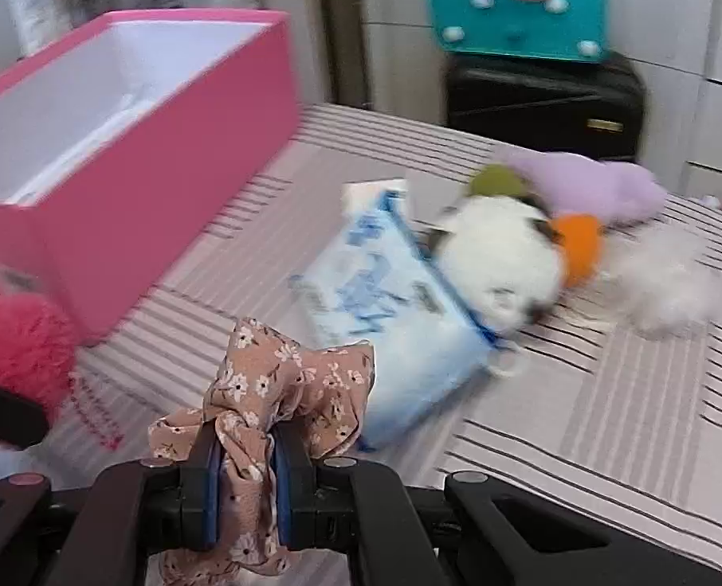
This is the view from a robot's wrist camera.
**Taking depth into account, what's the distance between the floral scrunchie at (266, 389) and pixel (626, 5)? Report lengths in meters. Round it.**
Roughly 1.10 m in a straight line.

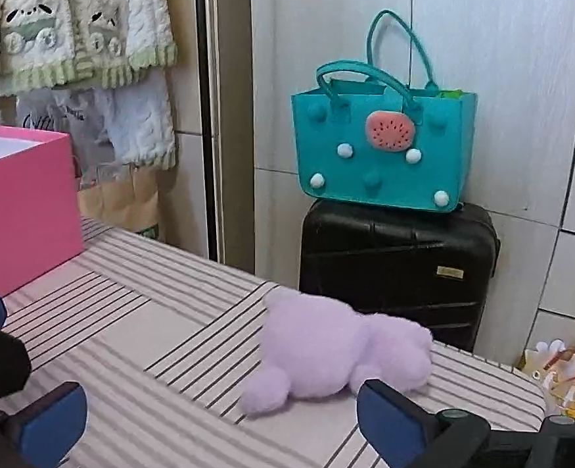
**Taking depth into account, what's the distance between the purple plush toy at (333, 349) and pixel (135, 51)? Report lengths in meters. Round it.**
Roughly 1.04 m in a straight line.

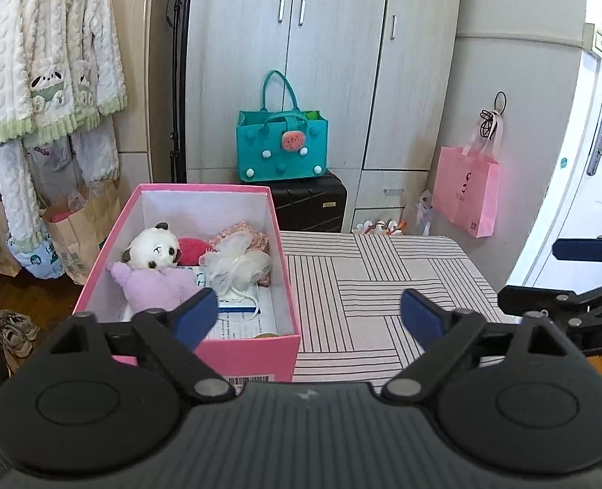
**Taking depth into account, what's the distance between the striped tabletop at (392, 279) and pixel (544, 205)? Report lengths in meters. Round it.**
Roughly 0.65 m in a straight line.

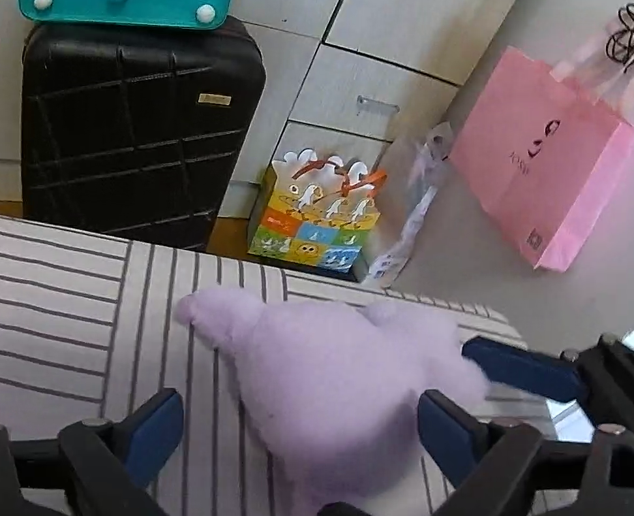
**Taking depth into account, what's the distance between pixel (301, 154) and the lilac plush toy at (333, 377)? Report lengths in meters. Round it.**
Roughly 0.94 m in a straight line.

